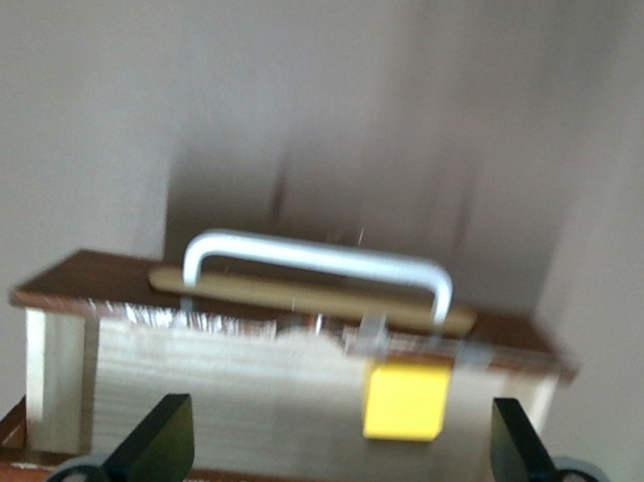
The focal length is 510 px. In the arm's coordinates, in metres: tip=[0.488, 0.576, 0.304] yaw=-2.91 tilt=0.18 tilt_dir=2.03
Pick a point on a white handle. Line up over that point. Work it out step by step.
White handle: pixel (331, 259)
Where the gripper would land: (350, 195)
Gap right in the picture ≈ -0.011 m
Gap up in the picture ≈ -0.007 m
Picture right, in the arm's axes = (cos(yaw), sin(yaw)) = (cos(-2.91), sin(-2.91)) = (-0.973, -0.230)
Picture up, in the arm's axes = (-sin(yaw), cos(yaw)) = (0.230, -0.973)
Move = gap right * picture right + gap up * picture up = -0.011 * (-0.973, -0.230) + (-0.007) * (0.230, -0.973) = (0.009, 0.009) m
Target = tip + move = (0.488, 0.576) + (0.009, 0.009) = (0.497, 0.585) m
Length of the move = sqrt(0.009^2 + 0.009^2) = 0.013 m
Lined up already (within 0.02 m)? 0.013 < 0.02, so yes
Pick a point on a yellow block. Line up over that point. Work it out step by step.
Yellow block: pixel (405, 393)
Where the gripper would land: (350, 195)
Gap right in the picture ≈ 0.035 m
Gap up in the picture ≈ -0.108 m
Picture right, in the arm's axes = (cos(yaw), sin(yaw)) = (cos(-2.91), sin(-2.91)) = (-0.973, -0.230)
Picture up, in the arm's axes = (-sin(yaw), cos(yaw)) = (0.230, -0.973)
Move = gap right * picture right + gap up * picture up = 0.035 * (-0.973, -0.230) + (-0.108) * (0.230, -0.973) = (-0.059, 0.097) m
Target = tip + move = (0.488, 0.576) + (-0.059, 0.097) = (0.429, 0.673) m
Length of the move = sqrt((-0.059)^2 + 0.097^2) = 0.114 m
Lined up already (within 0.02 m)? 0.114 >= 0.02, so no
